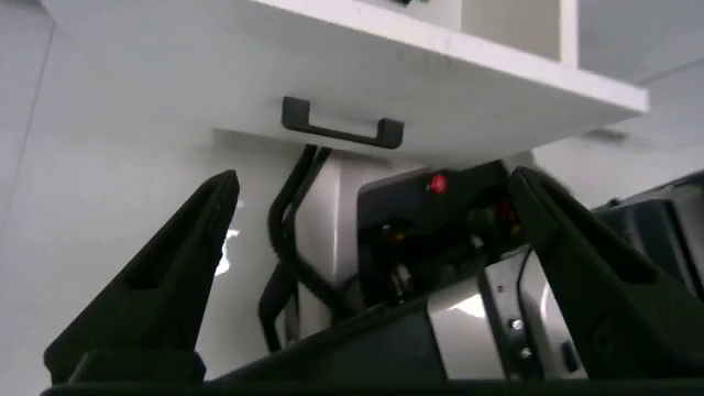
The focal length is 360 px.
At what distance from the camera does the spot at (x=131, y=176) appear? Report lengths in m. Use a full sentence.
Along the camera's viewing axis, the spot at (x=131, y=176) is 0.699 m out.

Depth reading at the spot at (x=69, y=130)? Report lengths in m. Use a full sentence.
Along the camera's viewing axis, the spot at (x=69, y=130) is 0.674 m out.

At what distance from the camera does the spot at (x=110, y=138) appear? Report lengths in m. Use a full sentence.
Measured from the camera, the spot at (x=110, y=138) is 0.695 m away.

what is distance between the spot at (x=69, y=130) and the spot at (x=66, y=173)
Report lengths in m. Use a full sentence.
The distance from the spot at (x=69, y=130) to the spot at (x=66, y=173) is 0.081 m.

how far between the spot at (x=131, y=176) and the spot at (x=156, y=157)
Report lengths in m. Use a full sentence.
The straight-line distance between the spot at (x=131, y=176) and the spot at (x=156, y=157) is 0.058 m.

Can you tell how far the spot at (x=66, y=173) is from the camera? Report lengths in m. Use a full sentence.
The estimated depth of the spot at (x=66, y=173) from the camera is 0.670 m.

How far away does the spot at (x=57, y=252) sit from the point where this was shot? Report lengths in m. Use a full sentence.
Along the camera's viewing axis, the spot at (x=57, y=252) is 0.661 m out.

How far from the camera would you say the spot at (x=45, y=256) is? Report lengths in m. Use a full sentence.
Relative to the camera, the spot at (x=45, y=256) sits at a depth of 0.655 m.

